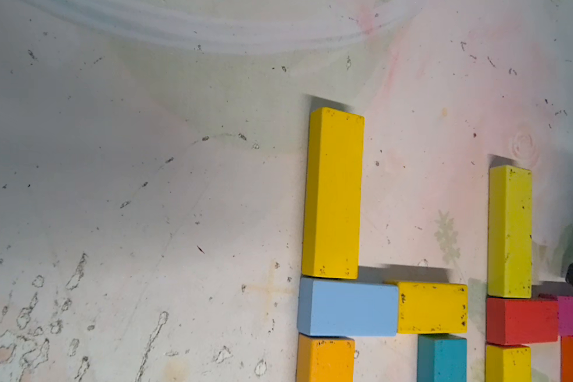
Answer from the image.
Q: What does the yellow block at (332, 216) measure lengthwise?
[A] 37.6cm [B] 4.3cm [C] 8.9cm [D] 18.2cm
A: C
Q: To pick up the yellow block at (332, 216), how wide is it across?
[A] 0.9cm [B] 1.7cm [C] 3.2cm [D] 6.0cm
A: C
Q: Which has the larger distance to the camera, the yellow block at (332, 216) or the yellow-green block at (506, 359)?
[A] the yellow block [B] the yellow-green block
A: B
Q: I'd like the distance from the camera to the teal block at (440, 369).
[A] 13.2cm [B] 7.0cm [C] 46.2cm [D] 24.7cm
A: D
